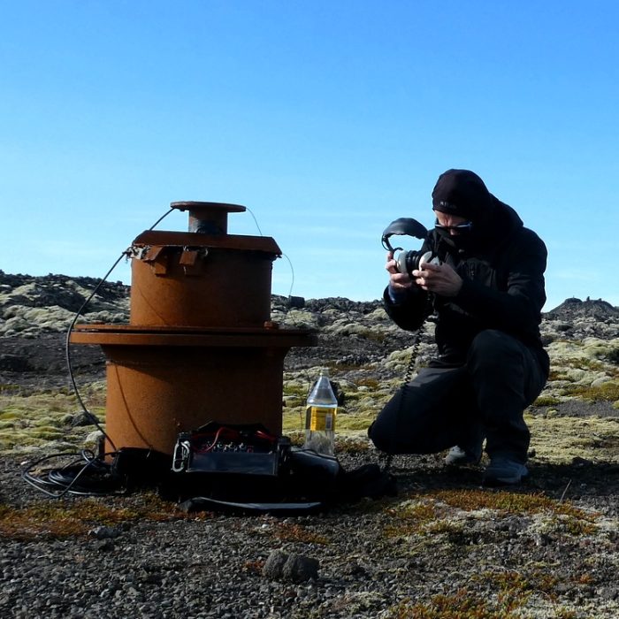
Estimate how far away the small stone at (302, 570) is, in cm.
371.7
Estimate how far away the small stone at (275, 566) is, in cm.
378.1
